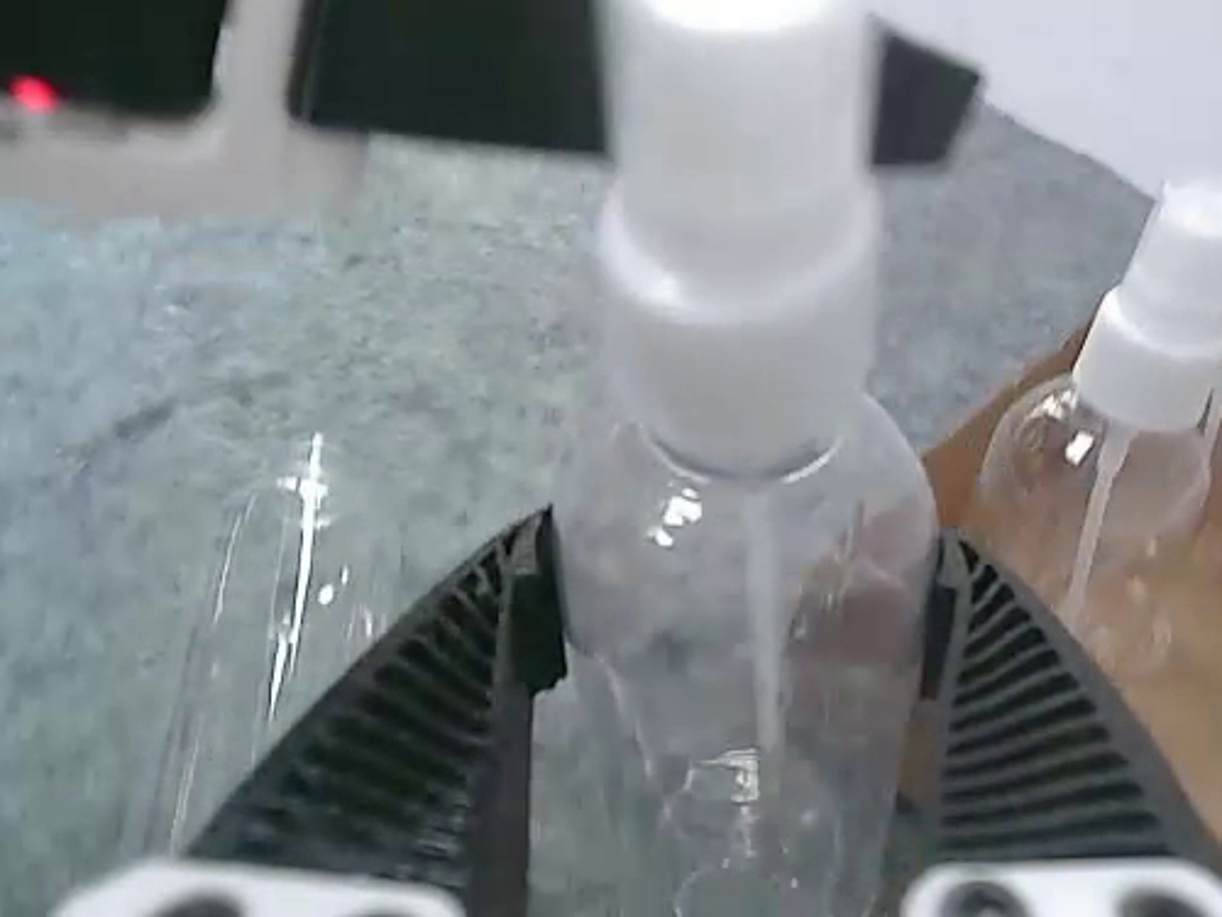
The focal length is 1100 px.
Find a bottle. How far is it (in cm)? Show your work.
Location: (1091, 495)
Edge pixels: (1026, 391), (1201, 437)
Apparent size = √((1201 - 1026)² + (437 - 391)²) = 181 px
Actual size ≈ 3.2 cm
Depth = focal length × actual size / apparent size = 1100 × 3.2 / 181 = 19.4 cm
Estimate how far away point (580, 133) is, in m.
0.094
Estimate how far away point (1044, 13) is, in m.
0.528
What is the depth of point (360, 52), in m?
0.083
